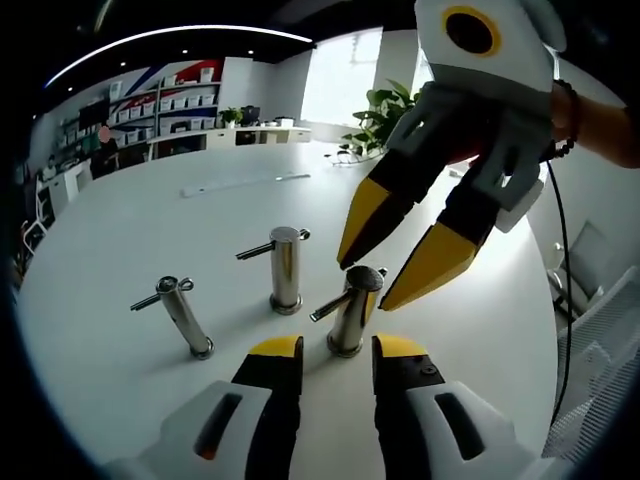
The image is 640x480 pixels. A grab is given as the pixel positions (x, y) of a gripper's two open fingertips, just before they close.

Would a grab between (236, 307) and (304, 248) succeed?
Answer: Yes

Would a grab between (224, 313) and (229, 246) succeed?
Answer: No

